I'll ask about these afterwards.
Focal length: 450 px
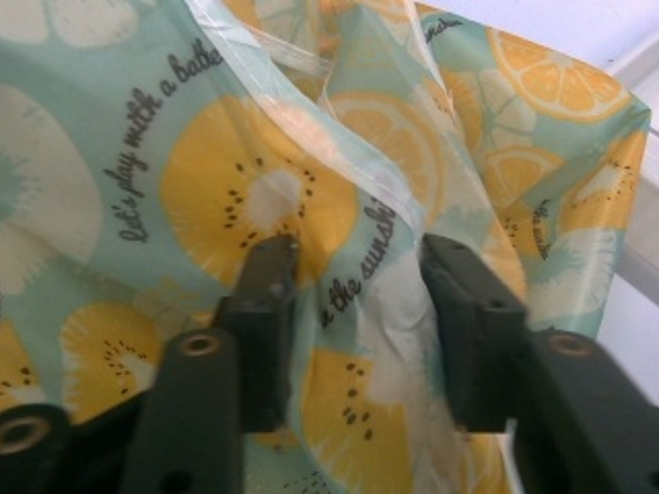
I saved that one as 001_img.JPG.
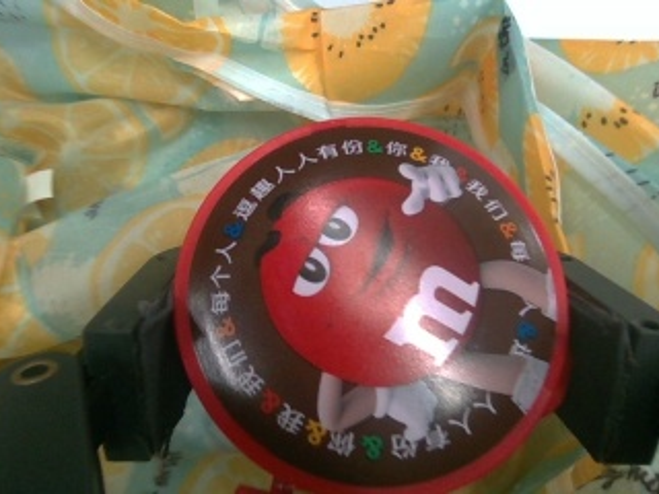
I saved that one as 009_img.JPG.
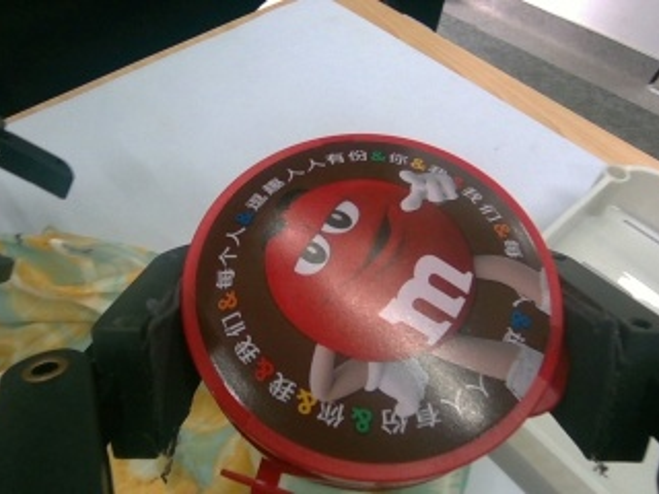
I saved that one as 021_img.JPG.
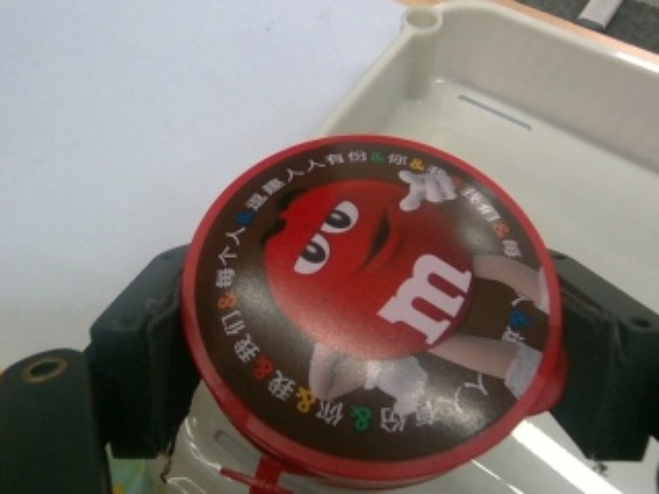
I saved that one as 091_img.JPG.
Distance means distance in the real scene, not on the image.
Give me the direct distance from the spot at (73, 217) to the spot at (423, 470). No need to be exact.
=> 18 cm
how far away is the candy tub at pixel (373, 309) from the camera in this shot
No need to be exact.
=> 8 cm
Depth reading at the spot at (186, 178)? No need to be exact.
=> 19 cm
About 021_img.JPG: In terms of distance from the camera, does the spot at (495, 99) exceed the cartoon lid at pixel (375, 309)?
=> yes
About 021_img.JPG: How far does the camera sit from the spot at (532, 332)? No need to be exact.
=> 8 cm
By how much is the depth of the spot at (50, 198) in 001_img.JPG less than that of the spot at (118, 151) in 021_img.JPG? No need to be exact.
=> 27 cm
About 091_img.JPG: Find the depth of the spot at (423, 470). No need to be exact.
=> 6 cm
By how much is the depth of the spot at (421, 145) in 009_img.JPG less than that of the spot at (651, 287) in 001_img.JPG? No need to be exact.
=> 12 cm
